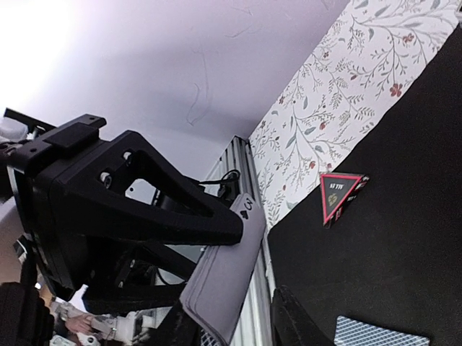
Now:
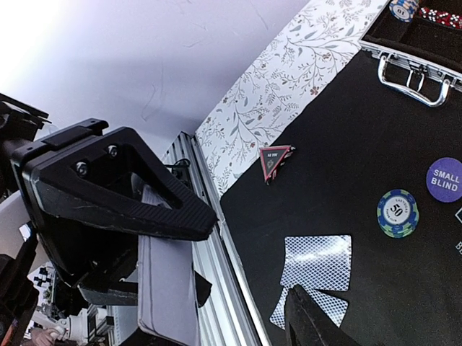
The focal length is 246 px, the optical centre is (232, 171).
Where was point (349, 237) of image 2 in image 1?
[426, 341]
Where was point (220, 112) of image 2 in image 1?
[276, 115]
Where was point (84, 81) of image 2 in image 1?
[118, 85]
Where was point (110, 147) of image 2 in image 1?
moved
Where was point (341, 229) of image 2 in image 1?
[418, 324]
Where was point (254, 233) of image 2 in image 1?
[302, 292]
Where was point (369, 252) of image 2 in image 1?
out of view
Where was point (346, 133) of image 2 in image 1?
[446, 165]
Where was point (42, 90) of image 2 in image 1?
[76, 98]
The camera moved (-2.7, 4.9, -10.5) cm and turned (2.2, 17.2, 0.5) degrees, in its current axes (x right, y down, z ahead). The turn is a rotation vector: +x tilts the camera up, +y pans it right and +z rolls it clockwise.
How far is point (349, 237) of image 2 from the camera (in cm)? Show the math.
Same point in image 1: (426, 341)
Lens distortion: too large to triangulate
Depth by eye ~ 24.0 cm
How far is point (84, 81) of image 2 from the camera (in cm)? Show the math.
Same point in image 1: (118, 85)
Lens distortion: too large to triangulate
Depth by eye ~ 50.8 cm
